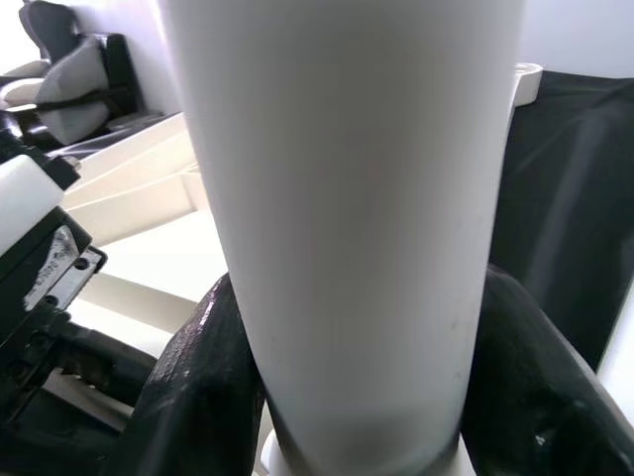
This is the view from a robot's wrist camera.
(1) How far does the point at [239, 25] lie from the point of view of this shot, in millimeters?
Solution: 43 mm
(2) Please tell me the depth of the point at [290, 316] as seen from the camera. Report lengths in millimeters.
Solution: 53 mm
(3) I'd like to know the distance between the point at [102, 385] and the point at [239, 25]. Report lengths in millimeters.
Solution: 154 mm
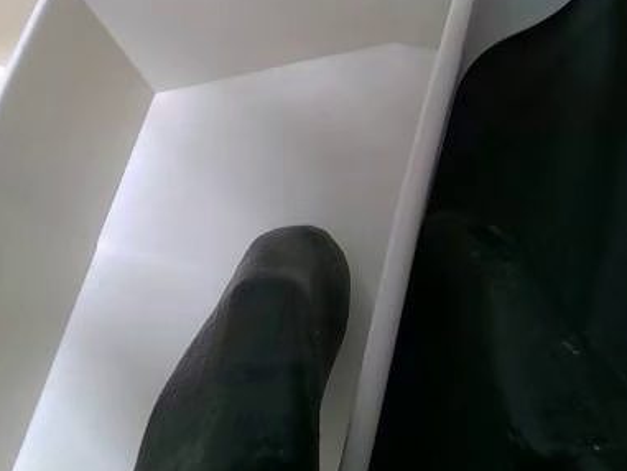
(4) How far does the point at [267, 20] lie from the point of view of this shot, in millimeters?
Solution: 111 mm
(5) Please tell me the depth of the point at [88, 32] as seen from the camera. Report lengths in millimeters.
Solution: 110 mm
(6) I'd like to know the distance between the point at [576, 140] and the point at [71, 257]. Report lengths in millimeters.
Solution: 87 mm
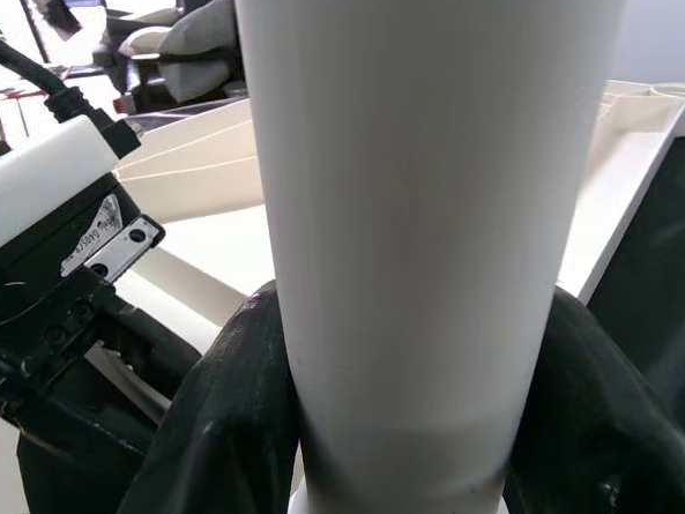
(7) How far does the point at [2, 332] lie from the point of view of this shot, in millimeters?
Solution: 124 mm
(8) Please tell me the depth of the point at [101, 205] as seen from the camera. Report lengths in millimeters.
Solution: 134 mm
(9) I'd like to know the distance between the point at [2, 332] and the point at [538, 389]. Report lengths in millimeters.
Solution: 130 mm
